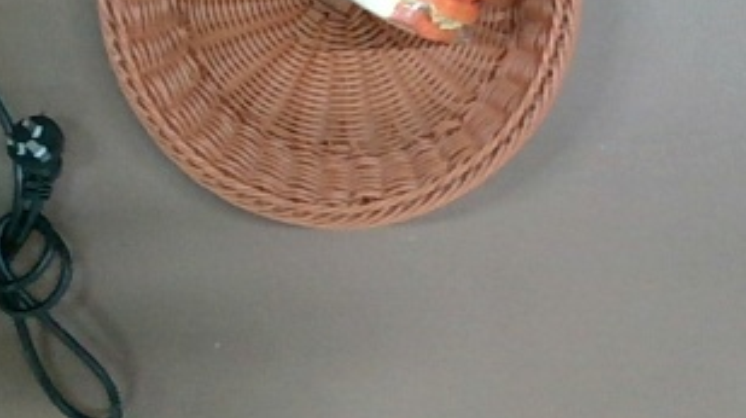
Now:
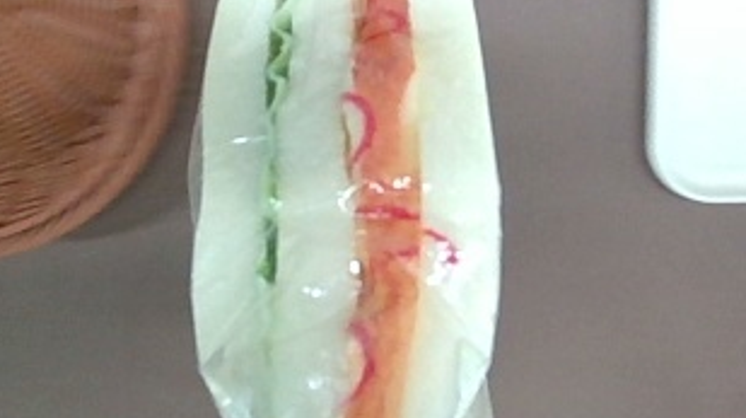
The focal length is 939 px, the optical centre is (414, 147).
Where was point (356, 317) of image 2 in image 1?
out of view
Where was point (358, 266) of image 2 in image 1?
out of view
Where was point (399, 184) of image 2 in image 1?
out of view
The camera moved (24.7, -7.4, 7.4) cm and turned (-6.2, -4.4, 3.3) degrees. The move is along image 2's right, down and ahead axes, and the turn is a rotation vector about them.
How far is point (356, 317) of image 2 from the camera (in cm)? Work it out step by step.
In image 1: out of view, so can't triangulate
Estimated depth ≈ 12.5 cm
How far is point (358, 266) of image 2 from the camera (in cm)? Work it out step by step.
In image 1: out of view, so can't triangulate
Estimated depth ≈ 12.8 cm
